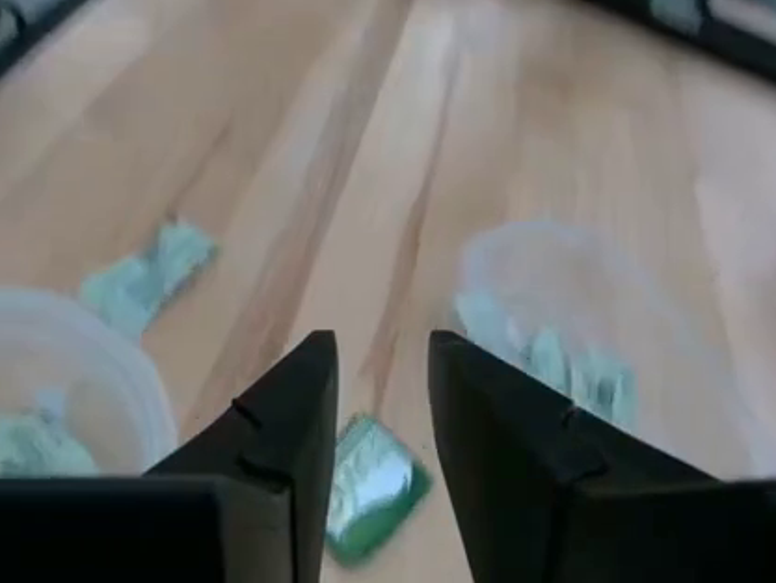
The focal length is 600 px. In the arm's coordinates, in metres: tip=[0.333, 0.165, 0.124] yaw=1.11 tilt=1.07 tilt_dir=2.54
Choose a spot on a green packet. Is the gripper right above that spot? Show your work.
Green packet: at (382, 477)
Going straight down, the gripper lands at: (260, 544)
Offset right in the image ≈ 0.046 m
Offset up in the image ≈ 0.027 m
Image right, in the arm's axes = (cos(yaw), sin(yaw)) = (cos(1.11), sin(1.11)) = (0.445, 0.896)
Image up, in the arm's axes = (-sin(yaw), cos(yaw)) = (-0.896, 0.445)
Move = offset right · image right + offset up · image up = 0.046 · (0.445, 0.896) + 0.027 · (-0.896, 0.445) = (-0.004, 0.053) m
New position = tip + move = (0.333, 0.165) + (-0.004, 0.053) = (0.329, 0.218) m
Length of the move = √((-0.004)² + 0.053²) = 0.053 m
Lined up (within 0.02 m)? 0.053 ≥ 0.02, so no
